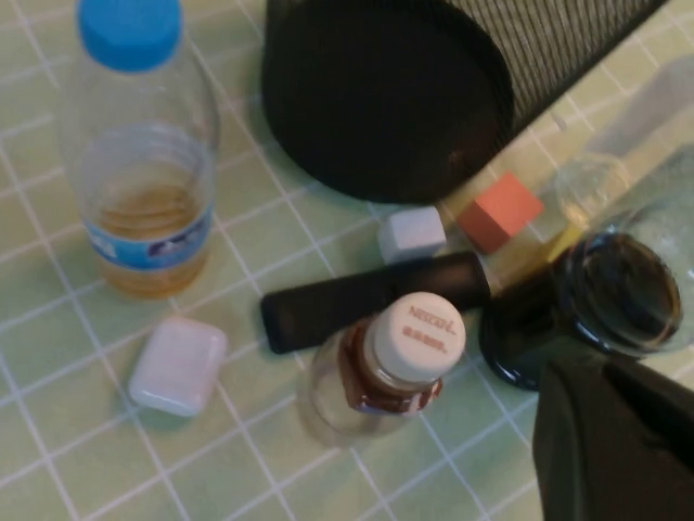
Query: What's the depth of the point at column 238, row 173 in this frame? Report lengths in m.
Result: 0.435 m
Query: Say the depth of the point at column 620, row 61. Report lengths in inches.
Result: 20.9 in
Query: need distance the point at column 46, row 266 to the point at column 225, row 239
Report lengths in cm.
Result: 10.5 cm
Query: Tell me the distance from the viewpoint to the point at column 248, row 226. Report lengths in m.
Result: 0.422 m
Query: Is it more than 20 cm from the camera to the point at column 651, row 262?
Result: Yep
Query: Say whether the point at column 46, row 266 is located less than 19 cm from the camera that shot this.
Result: Nope
